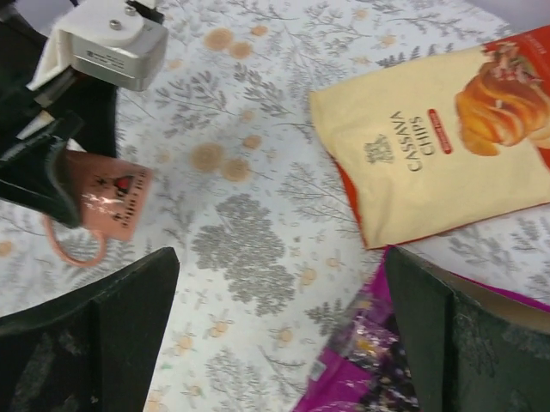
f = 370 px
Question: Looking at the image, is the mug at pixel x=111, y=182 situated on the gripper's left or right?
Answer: Going by the photo, left.

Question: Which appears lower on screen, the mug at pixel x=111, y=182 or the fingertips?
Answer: The fingertips are lower in the image.

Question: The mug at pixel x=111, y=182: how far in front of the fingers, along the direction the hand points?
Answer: 125 mm from the fingertips.

